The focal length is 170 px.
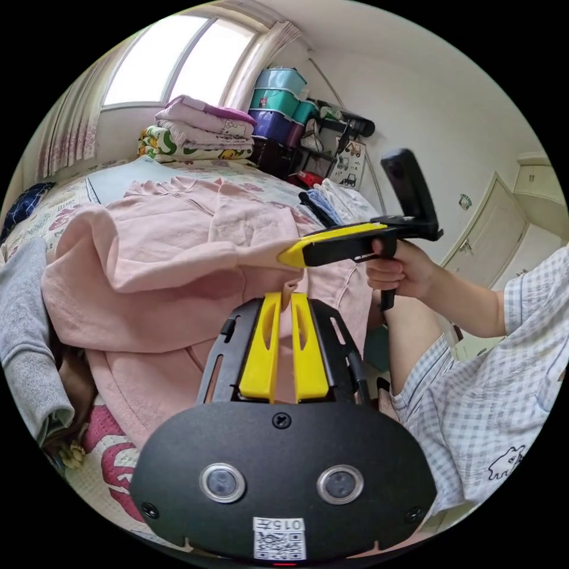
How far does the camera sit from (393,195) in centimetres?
199.2

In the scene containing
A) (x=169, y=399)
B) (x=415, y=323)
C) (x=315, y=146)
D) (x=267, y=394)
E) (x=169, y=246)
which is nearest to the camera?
(x=267, y=394)

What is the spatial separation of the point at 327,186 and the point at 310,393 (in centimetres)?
100.2

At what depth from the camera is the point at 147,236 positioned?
0.282 metres

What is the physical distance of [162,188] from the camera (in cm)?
46.4

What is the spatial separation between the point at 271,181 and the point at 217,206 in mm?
1018

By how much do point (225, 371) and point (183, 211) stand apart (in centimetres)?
51.2

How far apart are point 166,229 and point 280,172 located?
97.06 inches

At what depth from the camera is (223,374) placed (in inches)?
2.58

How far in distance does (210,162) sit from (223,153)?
18.9 cm

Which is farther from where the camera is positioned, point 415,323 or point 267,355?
point 415,323

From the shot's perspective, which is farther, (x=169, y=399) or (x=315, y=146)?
(x=315, y=146)

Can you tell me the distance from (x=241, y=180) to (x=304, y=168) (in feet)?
6.890

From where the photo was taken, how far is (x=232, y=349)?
3.05 inches

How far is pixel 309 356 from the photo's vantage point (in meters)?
0.076

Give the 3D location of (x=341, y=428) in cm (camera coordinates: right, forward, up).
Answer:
(1.8, 4.2, -4.5)

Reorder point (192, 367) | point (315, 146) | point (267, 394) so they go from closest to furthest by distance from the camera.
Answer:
point (267, 394)
point (192, 367)
point (315, 146)

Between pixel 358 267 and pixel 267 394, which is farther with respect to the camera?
pixel 358 267

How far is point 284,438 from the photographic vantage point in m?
0.040

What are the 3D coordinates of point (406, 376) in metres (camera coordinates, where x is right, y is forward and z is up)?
(0.384, 0.407, -0.270)

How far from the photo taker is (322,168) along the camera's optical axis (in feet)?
7.508

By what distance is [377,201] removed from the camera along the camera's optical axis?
2180 millimetres

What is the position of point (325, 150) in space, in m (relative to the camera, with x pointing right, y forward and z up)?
(0.595, 1.962, 2.135)
